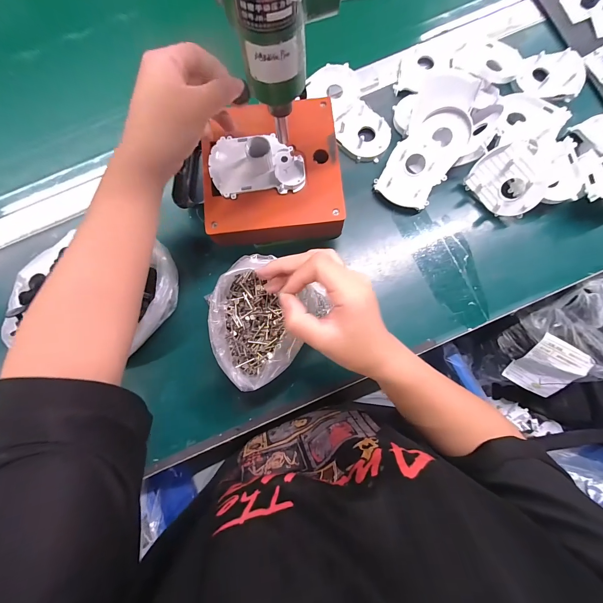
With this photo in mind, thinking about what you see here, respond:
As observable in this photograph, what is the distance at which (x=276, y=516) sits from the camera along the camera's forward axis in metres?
0.207

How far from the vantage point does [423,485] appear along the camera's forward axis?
0.688 feet

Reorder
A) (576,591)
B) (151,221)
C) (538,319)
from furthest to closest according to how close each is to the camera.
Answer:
(538,319) > (151,221) > (576,591)

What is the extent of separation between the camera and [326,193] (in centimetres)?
31.8

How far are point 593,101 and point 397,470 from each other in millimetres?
531

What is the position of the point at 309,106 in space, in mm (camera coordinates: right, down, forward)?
(9, -221, 332)

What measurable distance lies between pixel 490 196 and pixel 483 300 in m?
0.130

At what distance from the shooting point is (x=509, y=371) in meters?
0.474

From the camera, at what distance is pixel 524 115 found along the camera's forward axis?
0.374 m

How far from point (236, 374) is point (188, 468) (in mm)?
445

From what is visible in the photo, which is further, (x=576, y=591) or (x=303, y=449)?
(x=303, y=449)

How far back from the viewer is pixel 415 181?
1.210 feet

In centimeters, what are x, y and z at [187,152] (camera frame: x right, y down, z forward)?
(-9.6, -12.5, 24.5)

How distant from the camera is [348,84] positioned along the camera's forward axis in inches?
15.38

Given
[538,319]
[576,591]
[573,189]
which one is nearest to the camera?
[576,591]

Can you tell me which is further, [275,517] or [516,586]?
[275,517]

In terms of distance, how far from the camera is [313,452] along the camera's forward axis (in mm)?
315

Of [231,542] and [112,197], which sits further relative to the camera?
[112,197]

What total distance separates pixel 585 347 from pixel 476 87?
38.1 centimetres

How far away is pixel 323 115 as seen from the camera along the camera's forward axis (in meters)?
0.331

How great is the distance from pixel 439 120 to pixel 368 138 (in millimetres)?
87

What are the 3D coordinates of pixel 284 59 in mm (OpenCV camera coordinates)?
(-11, -157, 190)

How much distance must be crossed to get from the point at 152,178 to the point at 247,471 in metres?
0.298
